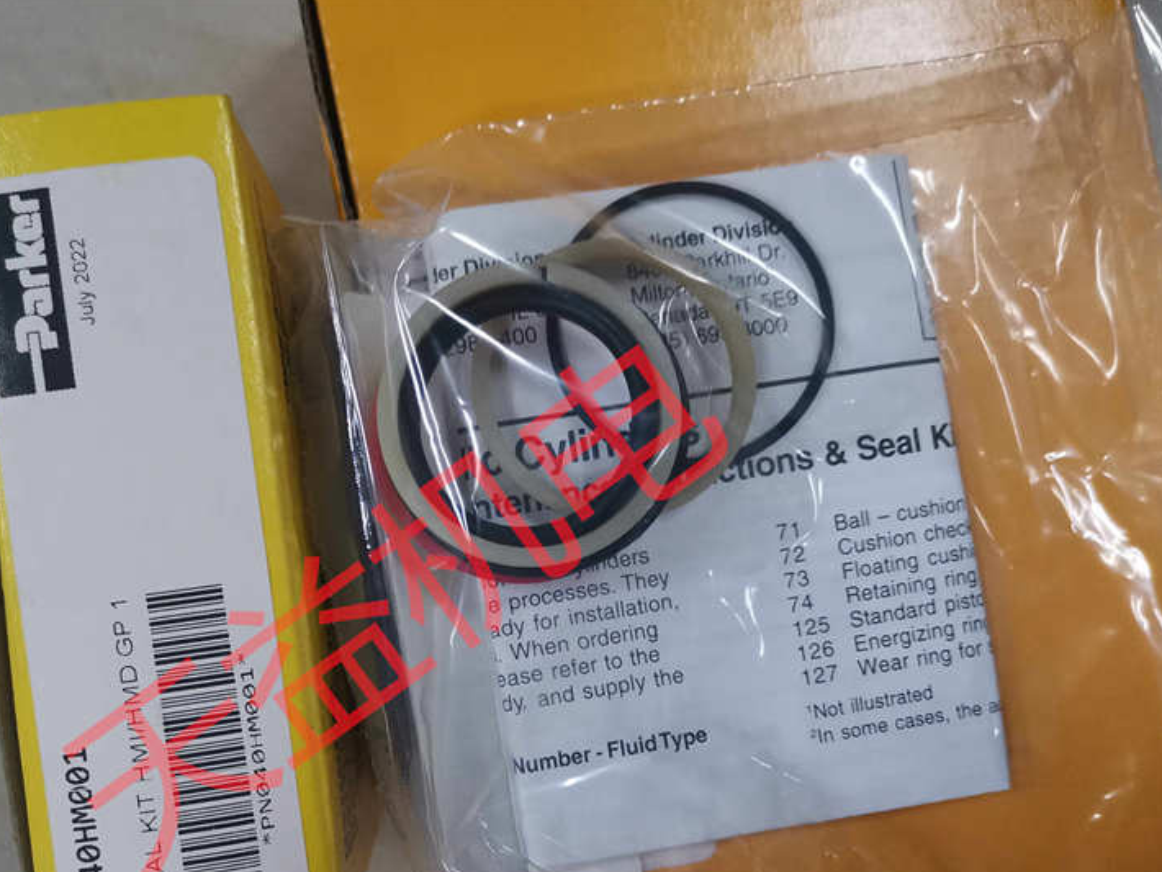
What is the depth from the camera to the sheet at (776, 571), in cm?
16.6
